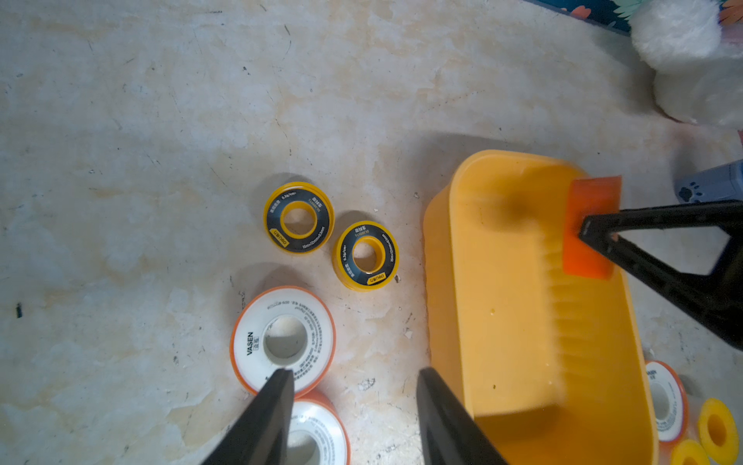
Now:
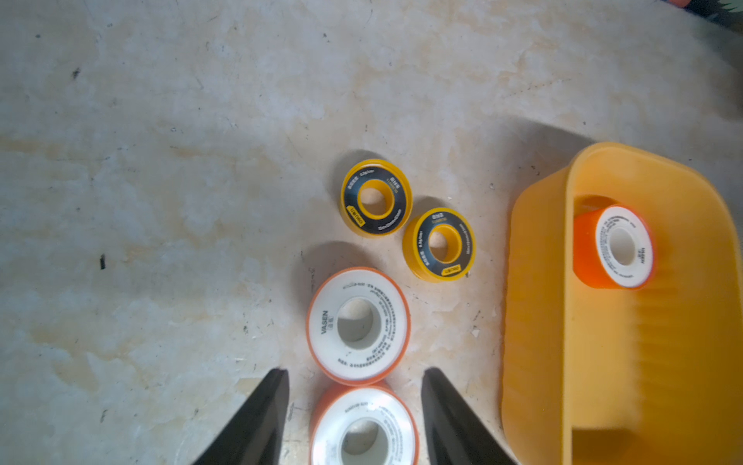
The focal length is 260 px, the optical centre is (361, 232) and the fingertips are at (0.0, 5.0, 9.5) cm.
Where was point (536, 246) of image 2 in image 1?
[444, 249]
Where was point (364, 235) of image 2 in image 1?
[292, 254]
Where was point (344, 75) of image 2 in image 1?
[266, 104]
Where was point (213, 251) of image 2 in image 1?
[138, 286]
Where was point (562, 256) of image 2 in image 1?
[452, 260]
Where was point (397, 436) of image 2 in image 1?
[328, 445]
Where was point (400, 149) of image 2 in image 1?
[325, 169]
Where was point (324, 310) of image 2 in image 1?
[249, 332]
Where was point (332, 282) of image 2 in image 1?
[256, 303]
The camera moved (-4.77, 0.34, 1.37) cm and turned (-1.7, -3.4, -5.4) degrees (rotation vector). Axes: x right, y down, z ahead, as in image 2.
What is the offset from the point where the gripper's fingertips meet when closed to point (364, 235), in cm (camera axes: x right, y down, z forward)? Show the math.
Match in image 1: (292, 254)
Lens distortion: small
Without the rotation = (292, 254) rotated by (1.7, 3.4, 5.4) degrees = (307, 240)
Disparity in x = 307 - 364 = -57 px
Pixels from centre = 307 - 361 = -54 px
Depth = (focal length * move right - pixels from centre * move ahead) / disparity = (260 * (-4.77) - (-54) * 1.37) / (-57) = (-1240.2 - (-73.98)) / (-57) = -1166.22 / (-57) = 20.5 cm
Right of the camera = (x - centre x) * depth / focal length = (364 - 361) * 20.5 / 260 = 0.2 cm
Down from the camera = (y - centre y) * depth / focal length = (235 - 232) * 20.5 / 260 = 0.2 cm
Offset = (right, down, depth) - fingertips = (0.2, 0.2, 20.5) - (0.0, 5.0, 9.5) = (0.2, -4.8, 11.0) cm
Between the fingers? no
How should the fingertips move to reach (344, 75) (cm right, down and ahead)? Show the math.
Match in image 1: (266, 104)
Lens distortion: small
Without the rotation = (266, 104) rotated by (1.7, 3.4, 5.4) degrees = (294, 89)
Disparity in x = 294 - 344 = -50 px
Pixels from centre = 294 - 361 = -67 px
Depth = (focal length * move right - pixels from centre * move ahead) / disparity = (260 * (-4.77) - (-67) * 1.37) / (-50) = (-1240.2 - (-91.79)) / (-50) = -1148.41 / (-50) = 23.0 cm
Right of the camera: about -1.5 cm
Down from the camera: about -13.1 cm
Offset = (right, down, depth) - fingertips = (-1.5, -13.1, 23.0) - (0.0, 5.0, 9.5) = (-1.5, -18.1, 13.5) cm
Between the fingers? no
